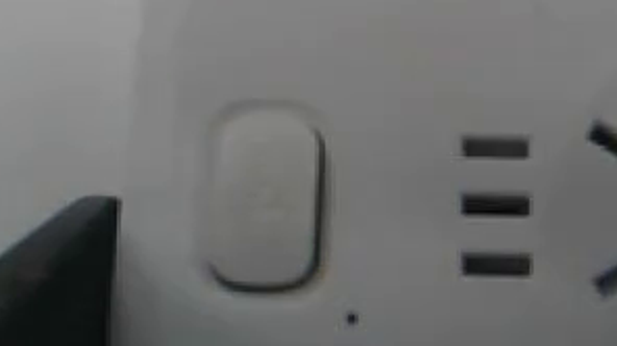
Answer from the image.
the switch at (x=263, y=201) longest visible dimension (m)	0.02
width of the switch at (x=263, y=201) in scene (m)	0.01
